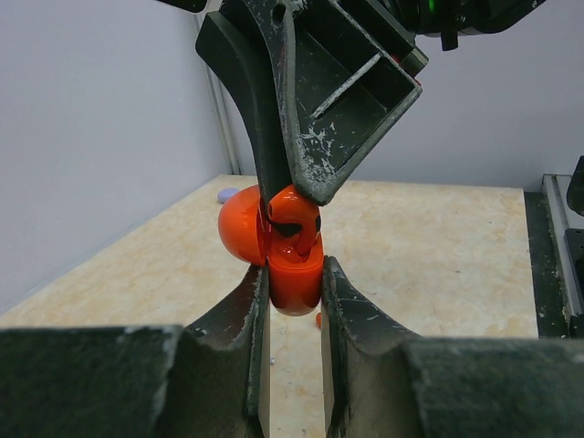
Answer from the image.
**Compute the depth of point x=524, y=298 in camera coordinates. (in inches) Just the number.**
16.3

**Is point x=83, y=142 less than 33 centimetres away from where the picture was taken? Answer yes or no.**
No

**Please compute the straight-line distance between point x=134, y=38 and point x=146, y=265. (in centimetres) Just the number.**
44.7

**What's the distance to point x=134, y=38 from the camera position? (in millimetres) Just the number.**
695

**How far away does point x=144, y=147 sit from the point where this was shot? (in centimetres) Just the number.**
74.8

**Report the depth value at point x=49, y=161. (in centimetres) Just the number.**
58.6

